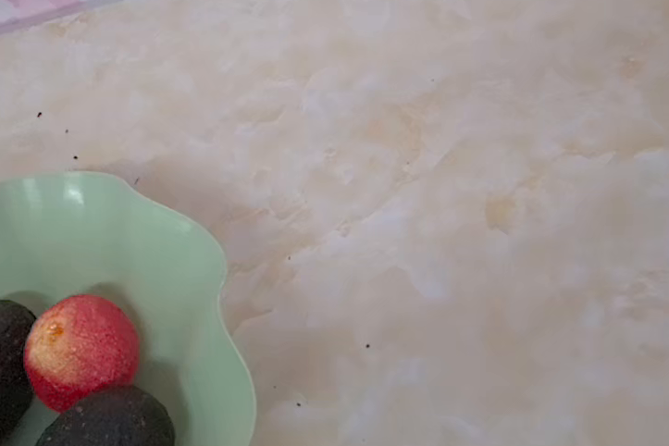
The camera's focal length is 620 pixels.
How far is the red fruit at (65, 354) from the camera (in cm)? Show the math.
Real size ≈ 5.1 cm
Edges: (27, 371), (132, 326)
Size in pixels = sqrt((132 - 27)^2 + (371 - 326)^2) = 114 px
Distance = focal length * real size / size in pixels = 620 * 5.1 / 114 = 27.7 cm
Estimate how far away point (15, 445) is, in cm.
31.6
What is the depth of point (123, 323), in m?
0.304
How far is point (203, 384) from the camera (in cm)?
26.9
